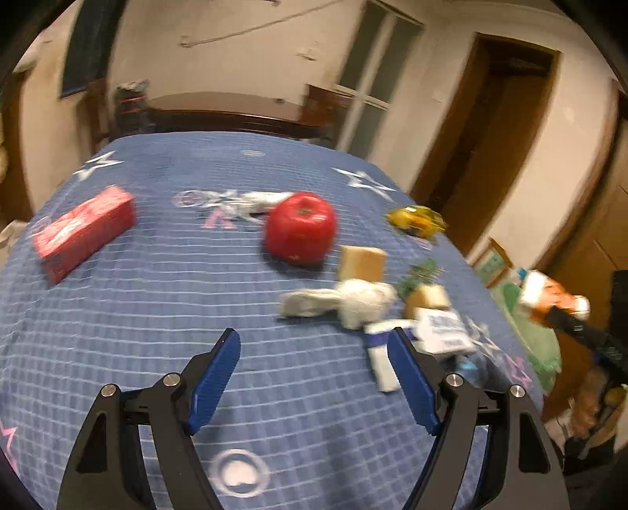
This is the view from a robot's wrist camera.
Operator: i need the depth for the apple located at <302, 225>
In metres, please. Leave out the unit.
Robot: 0.219
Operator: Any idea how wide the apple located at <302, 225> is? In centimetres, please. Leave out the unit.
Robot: 6.9
